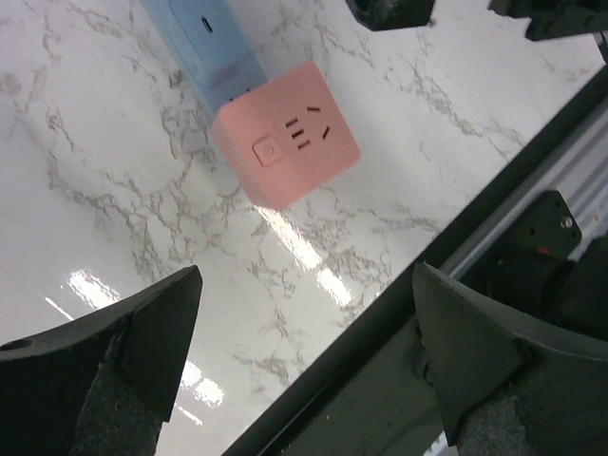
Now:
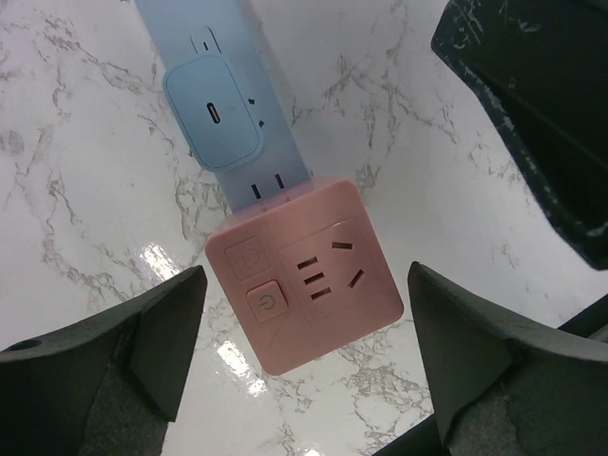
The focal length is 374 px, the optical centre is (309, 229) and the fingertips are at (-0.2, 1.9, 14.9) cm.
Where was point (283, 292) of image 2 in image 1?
[278, 144]
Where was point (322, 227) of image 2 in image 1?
[298, 96]
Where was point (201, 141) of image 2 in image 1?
[199, 45]
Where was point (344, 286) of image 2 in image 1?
[319, 138]
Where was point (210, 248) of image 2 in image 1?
[223, 115]
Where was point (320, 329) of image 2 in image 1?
[307, 170]
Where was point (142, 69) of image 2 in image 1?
[120, 16]
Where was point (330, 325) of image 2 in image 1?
[313, 167]
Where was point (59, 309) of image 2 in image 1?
[69, 230]
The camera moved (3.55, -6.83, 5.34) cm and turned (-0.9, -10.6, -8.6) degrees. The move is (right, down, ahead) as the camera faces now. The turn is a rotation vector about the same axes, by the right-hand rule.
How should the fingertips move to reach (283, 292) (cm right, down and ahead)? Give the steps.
Same point in image 1: (278, 144)
Lens distortion: small
Corrected for the turn = (278, 144) rotated by (0.9, 10.6, 8.6) degrees = (361, 139)
Shift in y = 139 - 292 = -153 px
Pixels from centre = 139 - 229 = -90 px
Depth = (focal length * move down - pixels from centre * move ahead) / shift = (374 * (-6.83) - (-90) * 5.34) / (-153) = (-2554.42 - (-480.6)) / (-153) = -2073.82 / (-153) = 13.6 cm
Right of the camera = (x - centre x) * depth / focal length = (283 - 309) * 13.6 / 374 = -0.9 cm
Down from the camera = (y - centre y) * depth / focal length = (292 - 229) * 13.6 / 374 = 2.3 cm
From the fingertips = (right, down, depth) - fingertips = (-0.9, 2.3, 13.6) - (-0.2, 1.9, 14.9) = (-0.7, 0.4, -1.3) cm
Between the fingers? yes
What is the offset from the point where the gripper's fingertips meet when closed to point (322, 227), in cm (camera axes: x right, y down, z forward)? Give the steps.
Same point in image 1: (298, 96)
Lens distortion: small
Corrected for the turn = (298, 96) rotated by (0.9, 10.6, 8.6) degrees = (389, 92)
Shift in y = 92 - 227 = -135 px
Pixels from centre = 92 - 229 = -137 px
Depth = (focal length * move down - pixels from centre * move ahead) / shift = (374 * (-6.83) - (-137) * 5.34) / (-135) = (-2554.42 - (-731.58)) / (-135) = -1822.84 / (-135) = 13.5 cm
Right of the camera = (x - centre x) * depth / focal length = (322 - 309) * 13.5 / 374 = 0.5 cm
Down from the camera = (y - centre y) * depth / focal length = (227 - 229) * 13.5 / 374 = -0.1 cm
From the fingertips = (right, down, depth) - fingertips = (0.5, -0.1, 13.5) - (-0.2, 1.9, 14.9) = (0.7, -2.0, -1.4) cm
Between the fingers? no
